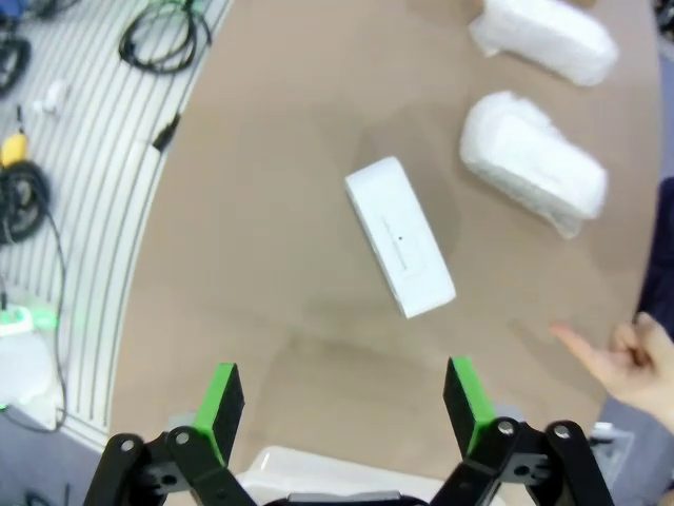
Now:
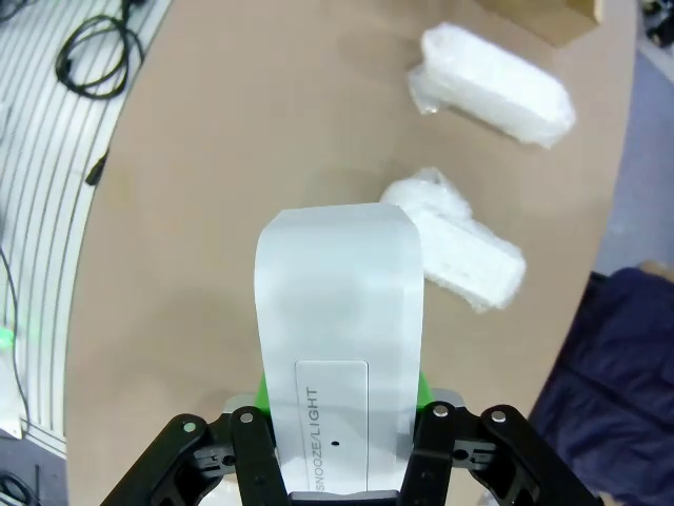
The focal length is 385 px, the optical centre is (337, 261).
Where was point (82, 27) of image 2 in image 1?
[146, 11]
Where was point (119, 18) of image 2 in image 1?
[184, 1]
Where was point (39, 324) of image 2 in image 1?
[88, 301]
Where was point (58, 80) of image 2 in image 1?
[121, 59]
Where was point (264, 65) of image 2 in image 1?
[341, 18]
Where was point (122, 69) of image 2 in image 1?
[189, 44]
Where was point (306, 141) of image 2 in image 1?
[386, 79]
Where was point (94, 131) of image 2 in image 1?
[160, 102]
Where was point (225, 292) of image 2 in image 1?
[311, 223]
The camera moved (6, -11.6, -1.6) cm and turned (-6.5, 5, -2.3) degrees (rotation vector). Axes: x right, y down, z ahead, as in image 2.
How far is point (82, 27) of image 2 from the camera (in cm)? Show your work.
In image 1: (146, 11)
Lens distortion: too large to triangulate
Estimated depth ~ 41.9 cm
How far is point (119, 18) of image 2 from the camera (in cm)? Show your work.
In image 1: (184, 1)
Lens distortion: too large to triangulate
Estimated depth ~ 44.2 cm
